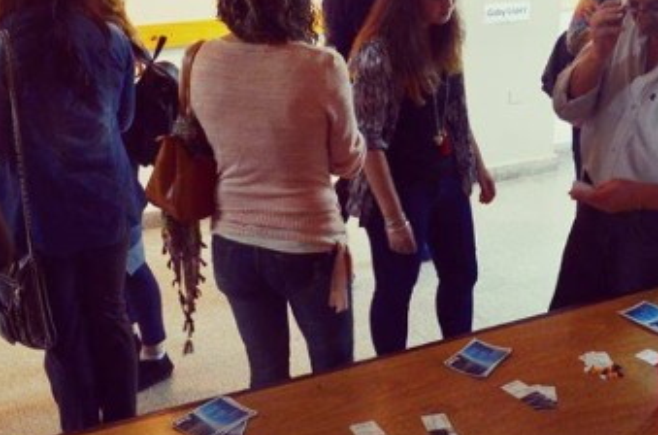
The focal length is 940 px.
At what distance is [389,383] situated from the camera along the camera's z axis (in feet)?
6.09

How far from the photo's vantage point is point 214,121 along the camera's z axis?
2.13 meters

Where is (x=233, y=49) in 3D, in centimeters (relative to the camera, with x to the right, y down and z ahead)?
(-21, -37, 207)

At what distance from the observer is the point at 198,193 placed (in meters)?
2.27

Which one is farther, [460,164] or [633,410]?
[460,164]

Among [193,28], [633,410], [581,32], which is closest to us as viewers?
[633,410]

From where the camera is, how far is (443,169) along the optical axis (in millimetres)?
2658

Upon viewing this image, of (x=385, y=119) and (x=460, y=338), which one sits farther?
(x=385, y=119)

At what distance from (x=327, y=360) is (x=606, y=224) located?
2.56ft

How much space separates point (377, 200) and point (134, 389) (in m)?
0.87

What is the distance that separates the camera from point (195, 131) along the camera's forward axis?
2249mm

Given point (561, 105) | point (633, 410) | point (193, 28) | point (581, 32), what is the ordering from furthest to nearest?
point (193, 28) > point (581, 32) > point (561, 105) > point (633, 410)

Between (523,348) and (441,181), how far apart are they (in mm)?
798

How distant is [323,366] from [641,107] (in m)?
1.02

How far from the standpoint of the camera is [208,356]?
3.58m

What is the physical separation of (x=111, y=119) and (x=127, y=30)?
385 mm

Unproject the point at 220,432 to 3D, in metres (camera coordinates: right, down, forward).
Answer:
(-0.19, 0.39, 1.71)

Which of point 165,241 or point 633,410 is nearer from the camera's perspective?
point 633,410

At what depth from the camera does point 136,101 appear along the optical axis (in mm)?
2662

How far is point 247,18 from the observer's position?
6.74ft

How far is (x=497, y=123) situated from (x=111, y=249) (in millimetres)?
3317

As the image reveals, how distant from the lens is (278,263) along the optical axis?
7.29 ft

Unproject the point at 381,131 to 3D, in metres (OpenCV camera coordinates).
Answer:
(0.14, -0.23, 2.49)
